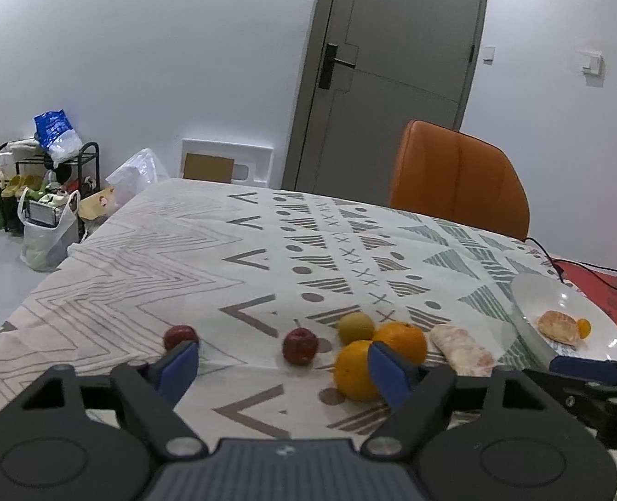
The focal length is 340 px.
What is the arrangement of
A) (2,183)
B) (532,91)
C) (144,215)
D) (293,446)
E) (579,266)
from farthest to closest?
(2,183)
(532,91)
(579,266)
(144,215)
(293,446)

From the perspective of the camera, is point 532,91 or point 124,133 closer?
point 532,91

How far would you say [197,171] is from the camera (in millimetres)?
1592

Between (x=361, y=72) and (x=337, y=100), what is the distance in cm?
19.5

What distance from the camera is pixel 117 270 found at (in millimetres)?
262

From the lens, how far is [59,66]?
49.20 inches

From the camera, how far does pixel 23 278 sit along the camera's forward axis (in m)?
1.16

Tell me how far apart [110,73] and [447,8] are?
1.76 metres

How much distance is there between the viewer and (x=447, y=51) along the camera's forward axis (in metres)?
1.47

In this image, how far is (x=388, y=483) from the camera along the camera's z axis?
4.8 centimetres

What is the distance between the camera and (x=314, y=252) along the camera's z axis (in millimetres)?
368

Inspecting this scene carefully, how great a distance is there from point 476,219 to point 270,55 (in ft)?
3.91

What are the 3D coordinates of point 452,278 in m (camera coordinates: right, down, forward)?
(0.171, 0.031, 0.378)

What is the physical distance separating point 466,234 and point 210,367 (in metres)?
0.48

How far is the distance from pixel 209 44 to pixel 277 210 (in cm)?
137.2

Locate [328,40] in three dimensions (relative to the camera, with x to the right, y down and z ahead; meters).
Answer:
(0.113, -1.008, 1.416)

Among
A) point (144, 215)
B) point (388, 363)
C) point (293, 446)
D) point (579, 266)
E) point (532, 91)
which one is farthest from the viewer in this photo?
point (532, 91)

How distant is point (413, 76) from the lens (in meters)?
1.53

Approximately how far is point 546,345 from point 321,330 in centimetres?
20.1

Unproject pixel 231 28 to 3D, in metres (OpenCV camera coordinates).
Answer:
(-0.340, -1.056, 1.340)

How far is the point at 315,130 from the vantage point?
162.5 centimetres

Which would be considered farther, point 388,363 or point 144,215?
point 144,215
